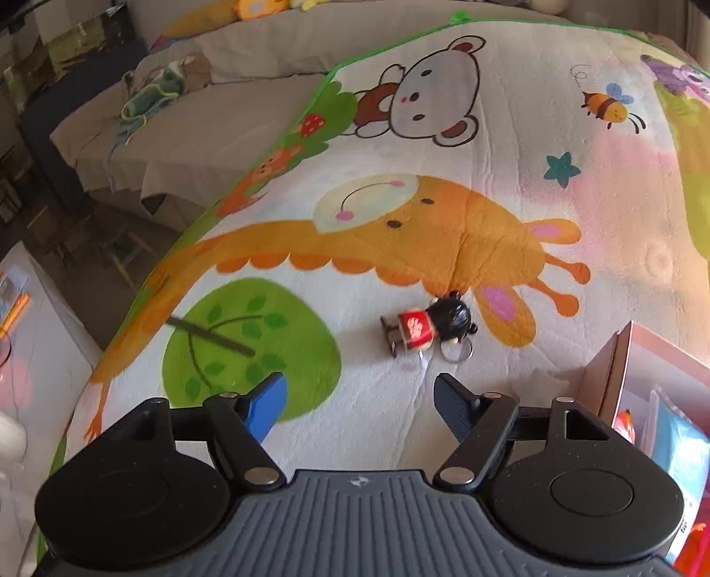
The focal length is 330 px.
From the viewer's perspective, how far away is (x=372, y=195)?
371 mm

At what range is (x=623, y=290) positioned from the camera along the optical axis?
0.819 feet

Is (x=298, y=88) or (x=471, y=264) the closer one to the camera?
(x=471, y=264)

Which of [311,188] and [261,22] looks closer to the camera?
[311,188]

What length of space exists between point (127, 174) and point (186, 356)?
110.8 centimetres

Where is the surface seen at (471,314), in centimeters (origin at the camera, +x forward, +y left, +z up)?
(23.2, -8.1, -1.1)

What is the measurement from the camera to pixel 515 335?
237 mm

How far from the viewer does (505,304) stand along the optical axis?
9.99 inches

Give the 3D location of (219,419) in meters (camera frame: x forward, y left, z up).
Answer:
(0.073, 0.035, -0.030)

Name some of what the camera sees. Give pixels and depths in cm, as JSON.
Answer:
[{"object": "open box", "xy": [621, 355], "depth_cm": 15.0}, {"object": "doll keychain", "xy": [428, 326], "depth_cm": 22.7}]

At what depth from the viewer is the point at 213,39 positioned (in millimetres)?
1020

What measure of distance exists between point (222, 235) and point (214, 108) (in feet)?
2.76

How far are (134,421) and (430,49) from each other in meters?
0.62

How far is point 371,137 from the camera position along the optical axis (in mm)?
512

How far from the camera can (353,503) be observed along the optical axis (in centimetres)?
4.9

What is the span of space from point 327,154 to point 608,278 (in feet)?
1.46

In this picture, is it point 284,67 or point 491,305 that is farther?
point 284,67

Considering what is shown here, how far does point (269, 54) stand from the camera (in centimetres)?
100.3
